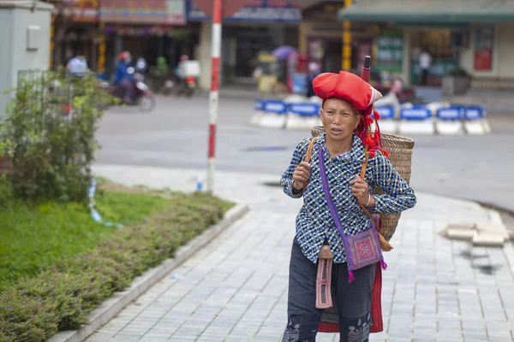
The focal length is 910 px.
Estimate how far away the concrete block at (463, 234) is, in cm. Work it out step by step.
Edges: (446, 233), (476, 234)
Actual size: about 31.9 cm
Apparent size = sqrt((476 - 446)^2 + (234 - 233)^2) = 30 px
Distance = focal length * actual size / apparent size = 910 * 31.9 / 30 = 967.6 cm
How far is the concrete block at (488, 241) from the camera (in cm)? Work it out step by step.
Edges: (471, 239), (504, 241)
Actual size: about 33.6 cm
Apparent size = sqrt((504 - 471)^2 + (241 - 239)^2) = 33 px
Distance = focal length * actual size / apparent size = 910 * 33.6 / 33 = 926.5 cm
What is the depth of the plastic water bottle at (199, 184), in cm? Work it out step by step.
Edges: (200, 176), (199, 191)
Actual size: about 19.1 cm
Apparent size = sqrt((200 - 199)^2 + (191 - 176)^2) = 15 px
Distance = focal length * actual size / apparent size = 910 * 19.1 / 15 = 1158.7 cm
